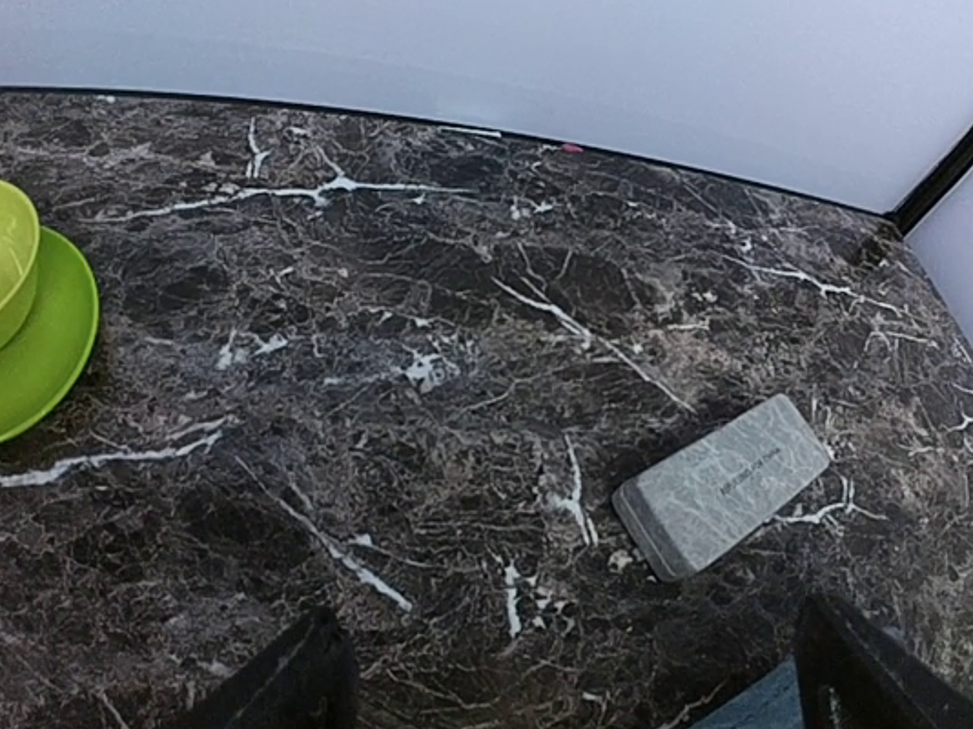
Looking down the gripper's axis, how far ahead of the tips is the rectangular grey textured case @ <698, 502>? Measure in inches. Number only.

8.1

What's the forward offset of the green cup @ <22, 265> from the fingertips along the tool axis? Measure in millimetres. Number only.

174

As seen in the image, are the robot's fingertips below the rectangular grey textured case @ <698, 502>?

yes

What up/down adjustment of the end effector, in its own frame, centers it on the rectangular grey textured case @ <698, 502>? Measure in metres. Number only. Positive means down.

0.153

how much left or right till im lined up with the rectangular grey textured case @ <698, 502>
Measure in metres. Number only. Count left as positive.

-0.074

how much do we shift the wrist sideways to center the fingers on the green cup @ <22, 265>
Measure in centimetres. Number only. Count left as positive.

29.7

